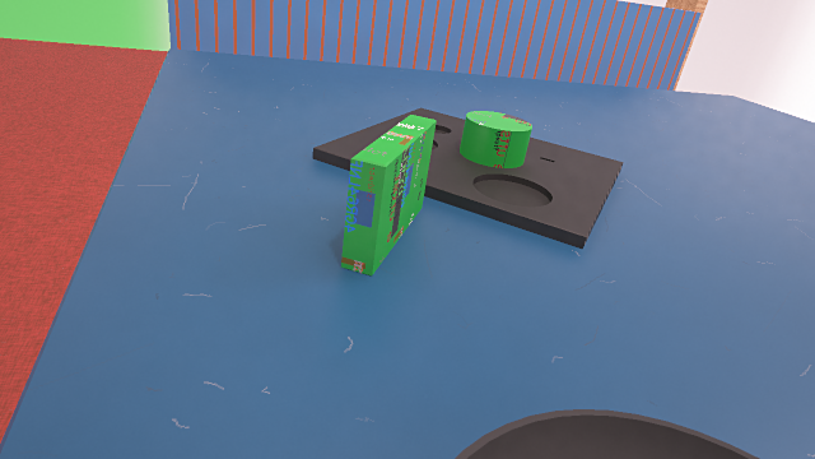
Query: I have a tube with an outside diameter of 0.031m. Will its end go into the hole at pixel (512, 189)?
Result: yes
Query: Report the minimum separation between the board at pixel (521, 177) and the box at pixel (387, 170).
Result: 0.019m
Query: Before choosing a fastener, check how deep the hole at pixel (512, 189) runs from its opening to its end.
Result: 0.005m
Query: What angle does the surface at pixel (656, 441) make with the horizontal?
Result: 68°
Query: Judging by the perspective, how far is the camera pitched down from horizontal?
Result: 27°
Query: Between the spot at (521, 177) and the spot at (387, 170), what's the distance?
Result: 0.172m
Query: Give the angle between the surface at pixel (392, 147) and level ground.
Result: 1°
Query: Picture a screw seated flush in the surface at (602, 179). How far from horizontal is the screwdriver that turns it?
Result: 90°
